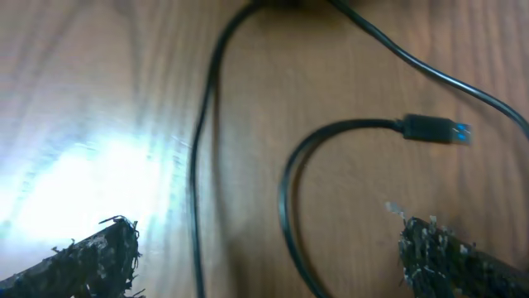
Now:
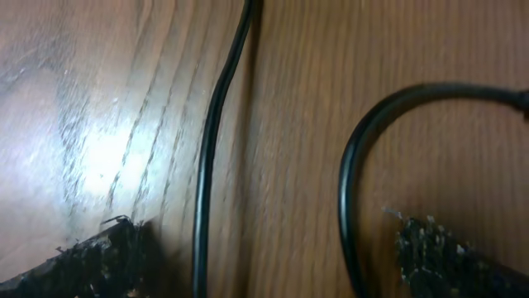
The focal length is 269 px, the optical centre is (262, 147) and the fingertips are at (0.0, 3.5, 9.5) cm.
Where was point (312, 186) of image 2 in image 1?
[265, 201]
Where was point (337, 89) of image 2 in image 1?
[277, 133]
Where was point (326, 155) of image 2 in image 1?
[273, 178]
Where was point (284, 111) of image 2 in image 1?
[243, 152]
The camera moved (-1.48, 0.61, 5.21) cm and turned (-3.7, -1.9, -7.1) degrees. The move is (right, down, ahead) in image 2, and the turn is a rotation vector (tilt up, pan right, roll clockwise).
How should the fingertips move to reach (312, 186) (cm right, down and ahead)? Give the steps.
In image 1: (265, 201)
Lens distortion: small
Corrected for the turn = (265, 201) rotated by (3.7, 1.9, 7.1) degrees = (268, 184)
Shift in x = 268 - 312 = -44 px
Pixels from centre = 268 - 262 = 6 px
Depth = (focal length * move right - pixels from centre * move ahead) / shift = (269 * (-1.48) - 6 * 5.21) / (-44) = (-398.12 - 31.26) / (-44) = -429.38 / (-44) = 9.8 cm
Right of the camera = (x - centre x) * depth / focal length = (312 - 262) * 9.8 / 269 = 1.8 cm
Down from the camera = (y - centre y) * depth / focal length = (186 - 147) * 9.8 / 269 = 1.4 cm
From the fingertips = (right, down, depth) - fingertips = (1.8, 1.4, 9.8) - (0.0, 3.5, 9.5) = (1.8, -2.1, 0.3) cm
Would the fingertips close on that exact spot? maybe
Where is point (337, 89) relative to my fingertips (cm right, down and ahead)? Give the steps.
In image 1: (277, 133)
Lens distortion: small
Corrected for the turn = (277, 133) rotated by (3.7, 1.9, 7.1) degrees = (289, 118)
Shift in x = 289 - 337 = -48 px
Pixels from centre = 289 - 262 = 27 px
Depth = (focal length * move right - pixels from centre * move ahead) / shift = (269 * (-1.48) - 27 * 5.21) / (-48) = (-398.12 - 140.67) / (-48) = -538.79 / (-48) = 11.2 cm
Right of the camera = (x - centre x) * depth / focal length = (337 - 262) * 11.2 / 269 = 3.1 cm
Down from the camera = (y - centre y) * depth / focal length = (89 - 147) * 11.2 / 269 = -2.4 cm
From the fingertips = (right, down, depth) - fingertips = (3.1, -2.4, 11.2) - (0.0, 3.5, 9.5) = (3.1, -5.9, 1.7) cm
Would the fingertips close on that exact spot? no
